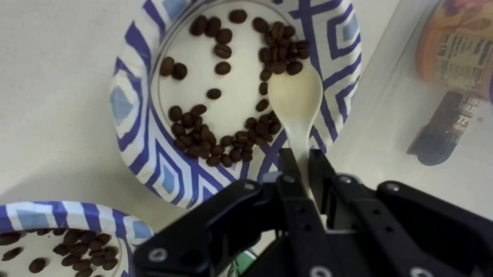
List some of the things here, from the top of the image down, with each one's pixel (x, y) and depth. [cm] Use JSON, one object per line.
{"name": "brown coffee bean", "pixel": [213, 24], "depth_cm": 16.2}
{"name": "brown coffee bean", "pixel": [259, 24], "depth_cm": 17.6}
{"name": "brown coffee bean", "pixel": [198, 27], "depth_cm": 15.9}
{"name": "blue patterned paper plate", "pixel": [331, 29], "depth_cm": 17.0}
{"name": "brown coffee bean", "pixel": [277, 30], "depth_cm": 17.7}
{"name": "brown coffee bean", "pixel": [224, 36], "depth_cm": 16.9}
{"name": "brown coffee bean", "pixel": [223, 51], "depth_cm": 17.2}
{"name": "orange plastic jar", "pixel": [455, 53], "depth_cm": 21.9}
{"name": "brown coffee bean", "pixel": [166, 67], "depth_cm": 16.0}
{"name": "brown coffee bean", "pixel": [223, 68], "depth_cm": 17.8}
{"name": "brown coffee bean", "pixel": [293, 68], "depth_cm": 18.9}
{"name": "brown coffee bean", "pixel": [179, 71], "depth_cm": 16.5}
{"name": "brown coffee bean", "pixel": [265, 75], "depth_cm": 19.3}
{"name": "brown coffee bean", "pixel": [263, 89], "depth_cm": 19.9}
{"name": "brown coffee bean", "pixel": [214, 94], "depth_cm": 18.3}
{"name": "brown coffee bean", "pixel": [263, 104], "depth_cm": 20.6}
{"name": "brown coffee bean", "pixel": [175, 112], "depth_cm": 17.5}
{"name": "brown coffee bean", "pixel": [11, 254], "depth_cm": 16.2}
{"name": "brown coffee bean", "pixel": [36, 266], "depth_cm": 17.3}

